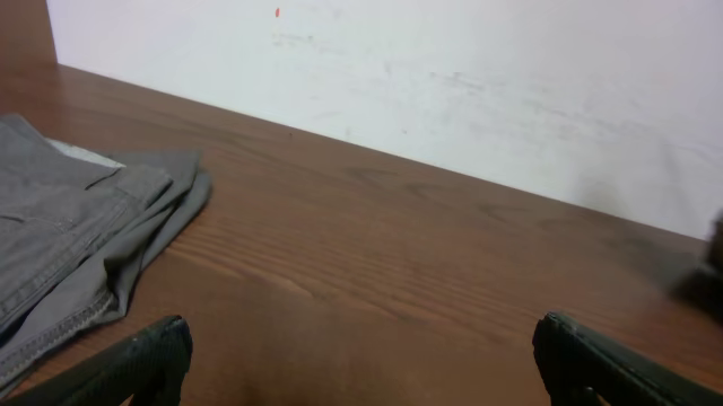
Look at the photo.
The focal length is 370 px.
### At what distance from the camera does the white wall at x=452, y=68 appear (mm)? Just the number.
541

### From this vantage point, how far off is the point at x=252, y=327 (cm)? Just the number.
28.3

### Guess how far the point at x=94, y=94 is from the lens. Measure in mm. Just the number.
550

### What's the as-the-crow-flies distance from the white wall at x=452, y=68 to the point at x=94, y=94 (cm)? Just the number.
54.1

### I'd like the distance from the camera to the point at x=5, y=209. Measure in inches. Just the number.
11.0

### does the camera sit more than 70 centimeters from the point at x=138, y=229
Nope

